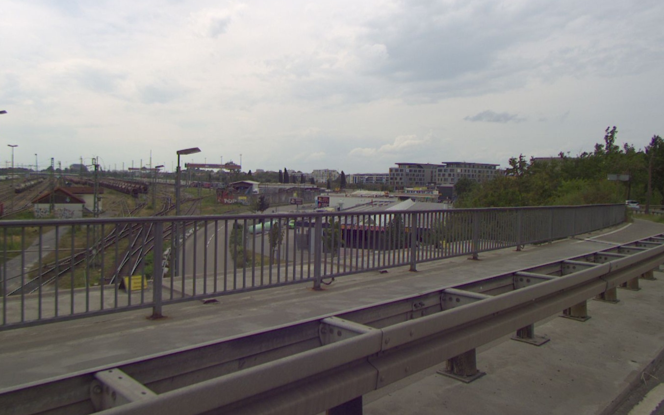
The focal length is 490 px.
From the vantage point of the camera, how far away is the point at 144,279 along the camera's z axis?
145 feet

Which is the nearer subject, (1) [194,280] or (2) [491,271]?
(2) [491,271]

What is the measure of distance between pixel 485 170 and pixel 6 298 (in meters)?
36.1

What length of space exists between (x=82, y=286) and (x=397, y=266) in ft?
126

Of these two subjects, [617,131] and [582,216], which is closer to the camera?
[582,216]

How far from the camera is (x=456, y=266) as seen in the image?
879 cm

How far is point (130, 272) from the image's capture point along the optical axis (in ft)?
155

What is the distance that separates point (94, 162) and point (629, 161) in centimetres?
5440

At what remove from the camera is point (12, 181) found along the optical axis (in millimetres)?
55027

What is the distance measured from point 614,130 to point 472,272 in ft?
215

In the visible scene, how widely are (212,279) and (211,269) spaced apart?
5277 millimetres

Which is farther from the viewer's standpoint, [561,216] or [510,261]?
[561,216]

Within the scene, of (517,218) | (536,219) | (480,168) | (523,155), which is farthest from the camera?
(523,155)

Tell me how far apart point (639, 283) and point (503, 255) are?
9.72 feet

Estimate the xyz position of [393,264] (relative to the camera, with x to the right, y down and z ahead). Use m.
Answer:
(0.94, 0.85, 7.80)

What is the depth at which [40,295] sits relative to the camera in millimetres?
36844

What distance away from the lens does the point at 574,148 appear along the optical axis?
78.2m

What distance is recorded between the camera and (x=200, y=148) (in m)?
16.5

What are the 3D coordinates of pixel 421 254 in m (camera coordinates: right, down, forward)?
(1.79, 0.91, 10.20)

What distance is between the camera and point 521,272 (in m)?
8.40

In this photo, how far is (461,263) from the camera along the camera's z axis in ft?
30.1

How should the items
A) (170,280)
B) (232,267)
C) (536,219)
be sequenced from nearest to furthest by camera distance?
(536,219) → (170,280) → (232,267)

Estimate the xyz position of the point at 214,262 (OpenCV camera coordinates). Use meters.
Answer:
(-13.24, 5.96, 53.48)
